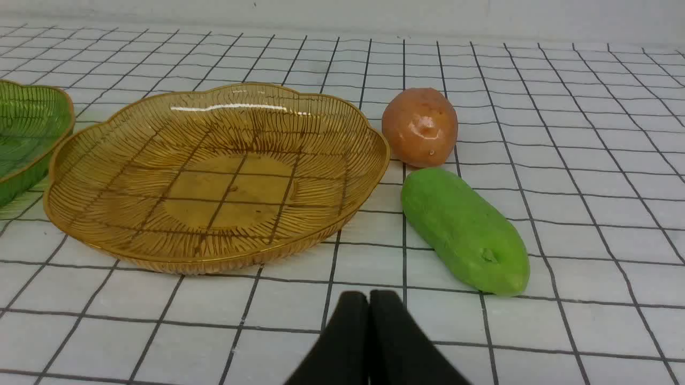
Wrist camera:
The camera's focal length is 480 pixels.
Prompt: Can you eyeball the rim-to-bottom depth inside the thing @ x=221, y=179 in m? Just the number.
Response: 0.038

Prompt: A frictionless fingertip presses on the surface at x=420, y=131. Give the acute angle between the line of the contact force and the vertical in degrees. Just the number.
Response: 56

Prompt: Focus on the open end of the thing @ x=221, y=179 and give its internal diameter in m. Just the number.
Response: 0.234

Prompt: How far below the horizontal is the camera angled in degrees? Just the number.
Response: 35

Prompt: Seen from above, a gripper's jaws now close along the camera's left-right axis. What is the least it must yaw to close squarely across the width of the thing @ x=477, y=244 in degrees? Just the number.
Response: 24

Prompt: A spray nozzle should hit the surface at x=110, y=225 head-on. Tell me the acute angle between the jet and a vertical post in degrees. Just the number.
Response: 21

